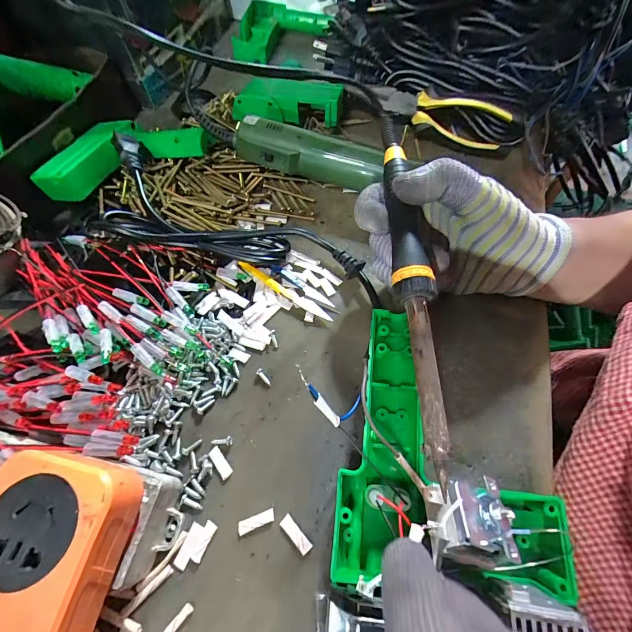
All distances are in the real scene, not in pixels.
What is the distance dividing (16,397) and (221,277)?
15.2cm

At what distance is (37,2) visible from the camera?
32.8 centimetres

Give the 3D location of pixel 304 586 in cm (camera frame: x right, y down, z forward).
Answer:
(-0.6, 15.0, 18.1)

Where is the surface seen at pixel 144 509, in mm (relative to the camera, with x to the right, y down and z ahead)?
(-91, 103, 174)

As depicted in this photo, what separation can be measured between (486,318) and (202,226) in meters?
0.255

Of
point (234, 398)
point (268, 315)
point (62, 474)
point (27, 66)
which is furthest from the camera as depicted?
point (27, 66)

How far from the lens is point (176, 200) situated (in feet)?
0.988

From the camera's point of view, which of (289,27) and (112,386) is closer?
(112,386)

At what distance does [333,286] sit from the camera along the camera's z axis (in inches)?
10.81

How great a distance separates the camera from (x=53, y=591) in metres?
0.131

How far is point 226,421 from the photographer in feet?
0.739

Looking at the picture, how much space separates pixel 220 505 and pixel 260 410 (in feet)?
0.199

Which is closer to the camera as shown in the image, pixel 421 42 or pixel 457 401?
pixel 457 401

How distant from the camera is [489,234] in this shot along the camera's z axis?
0.200m

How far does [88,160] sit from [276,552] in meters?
0.357

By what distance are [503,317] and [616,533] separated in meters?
0.148

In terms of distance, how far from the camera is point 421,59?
1.068 ft

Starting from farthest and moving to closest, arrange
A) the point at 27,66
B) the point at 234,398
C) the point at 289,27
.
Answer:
the point at 289,27
the point at 27,66
the point at 234,398

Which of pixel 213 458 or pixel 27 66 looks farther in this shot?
pixel 27 66

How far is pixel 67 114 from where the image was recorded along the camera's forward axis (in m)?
0.370

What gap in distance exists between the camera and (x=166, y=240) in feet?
0.869

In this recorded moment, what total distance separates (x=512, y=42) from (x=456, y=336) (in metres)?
0.301

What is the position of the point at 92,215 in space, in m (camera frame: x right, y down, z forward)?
(-0.213, -0.096, 0.311)
